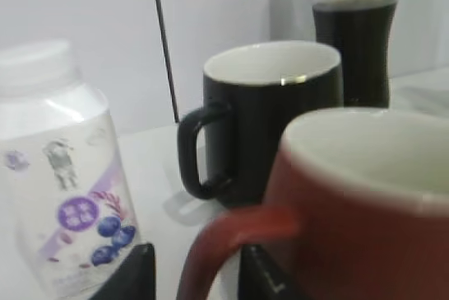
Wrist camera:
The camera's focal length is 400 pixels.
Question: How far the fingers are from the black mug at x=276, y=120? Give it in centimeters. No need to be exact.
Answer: Estimated at 12 centimeters.

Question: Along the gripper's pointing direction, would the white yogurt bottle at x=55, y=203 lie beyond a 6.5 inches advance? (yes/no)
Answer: no

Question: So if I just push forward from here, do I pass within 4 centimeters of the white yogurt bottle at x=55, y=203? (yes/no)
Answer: no

